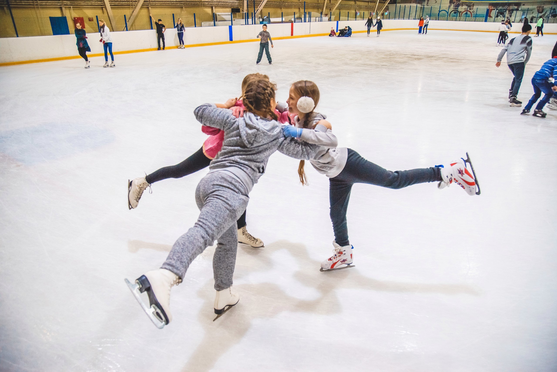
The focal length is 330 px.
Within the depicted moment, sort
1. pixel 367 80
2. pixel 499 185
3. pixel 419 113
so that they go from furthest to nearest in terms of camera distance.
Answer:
pixel 367 80, pixel 419 113, pixel 499 185

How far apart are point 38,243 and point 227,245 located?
1.39 metres

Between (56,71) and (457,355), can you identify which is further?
(56,71)

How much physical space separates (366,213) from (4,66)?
10.5 meters

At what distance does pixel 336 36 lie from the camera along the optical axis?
1909 cm

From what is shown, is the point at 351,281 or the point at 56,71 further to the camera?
the point at 56,71

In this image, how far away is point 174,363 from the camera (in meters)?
1.29

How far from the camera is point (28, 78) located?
6863 millimetres

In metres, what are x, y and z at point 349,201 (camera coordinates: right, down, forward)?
(0.53, 0.11, 2.50)

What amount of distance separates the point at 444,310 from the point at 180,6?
17992 millimetres

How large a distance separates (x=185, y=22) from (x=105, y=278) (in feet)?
57.4

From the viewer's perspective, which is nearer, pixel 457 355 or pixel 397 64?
pixel 457 355

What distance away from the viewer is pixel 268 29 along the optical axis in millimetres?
16344

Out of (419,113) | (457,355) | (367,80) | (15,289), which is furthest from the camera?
(367,80)

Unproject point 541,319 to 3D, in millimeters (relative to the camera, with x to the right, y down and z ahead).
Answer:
(1162, 592, 1480)

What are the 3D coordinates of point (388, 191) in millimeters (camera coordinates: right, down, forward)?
(864, 39, 2633)

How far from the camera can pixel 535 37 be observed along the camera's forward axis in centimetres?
1709

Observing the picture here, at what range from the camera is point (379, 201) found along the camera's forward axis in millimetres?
2484

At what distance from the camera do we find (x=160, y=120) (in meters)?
4.22

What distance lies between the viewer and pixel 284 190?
2650 millimetres

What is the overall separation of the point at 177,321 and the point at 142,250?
2.08 ft

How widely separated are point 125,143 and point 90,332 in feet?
8.10

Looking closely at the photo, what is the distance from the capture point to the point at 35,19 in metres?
11.4
